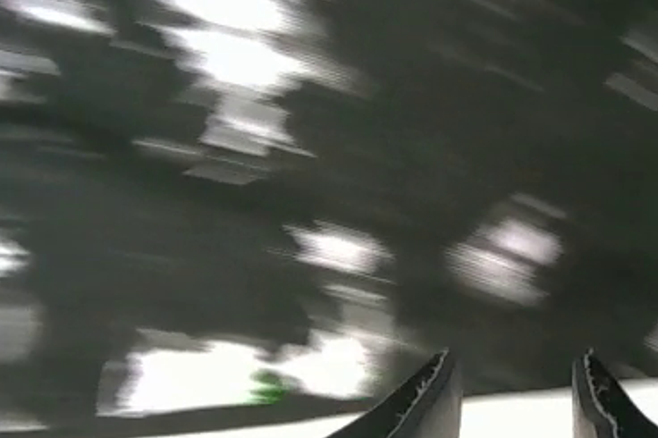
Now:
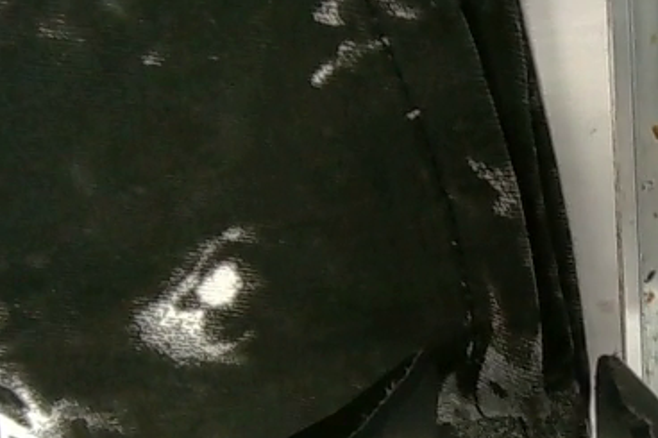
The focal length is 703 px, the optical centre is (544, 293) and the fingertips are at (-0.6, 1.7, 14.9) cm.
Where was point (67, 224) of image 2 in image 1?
[411, 185]
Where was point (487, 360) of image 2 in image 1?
out of view
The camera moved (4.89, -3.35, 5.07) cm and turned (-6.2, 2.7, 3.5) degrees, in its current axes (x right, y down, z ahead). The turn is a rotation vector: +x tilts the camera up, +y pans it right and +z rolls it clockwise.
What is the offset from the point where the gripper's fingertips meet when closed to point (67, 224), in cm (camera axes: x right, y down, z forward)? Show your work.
Same point in image 1: (411, 185)
Lens distortion: small
With the camera's turn undone = (411, 185) rotated by (6.2, -2.7, -3.5) degrees = (364, 114)
Shift in x = 364 - 67 = 297 px
Pixels from centre = 364 - 544 = -180 px
Depth = (focal length × move right - pixels from centre × move ahead) / shift = (703 × 4.89 - (-180) × 5.07) / 297 = (3437.67 - (-912.6)) / 297 = 4350.27 / 297 = 14.6 cm
Right of the camera ≈ -10.1 cm
Down from the camera ≈ -1.5 cm
From the fingertips = (right, down, depth) - fingertips = (-10.1, -1.5, 14.6) - (-0.6, 1.7, 14.9) = (-9.5, -3.2, -0.3) cm
Would closing now pinch that exact spot? no
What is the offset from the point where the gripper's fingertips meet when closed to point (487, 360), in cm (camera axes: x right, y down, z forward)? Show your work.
Same point in image 1: out of view, so can't triangulate
Estimated depth ≈ 15.7 cm
Right of the camera = (x - centre x) × depth / focal length = (487 - 544) × 15.7 / 703 = -1.3 cm
Down from the camera = (y - centre y) × depth / focal length = (360 - 293) × 15.7 / 703 = 1.5 cm
From the fingertips = (right, down, depth) - fingertips = (-1.3, 1.5, 15.7) - (-0.6, 1.7, 14.9) = (-0.7, -0.2, 0.8) cm
Would closing now pinch that exact spot? maybe
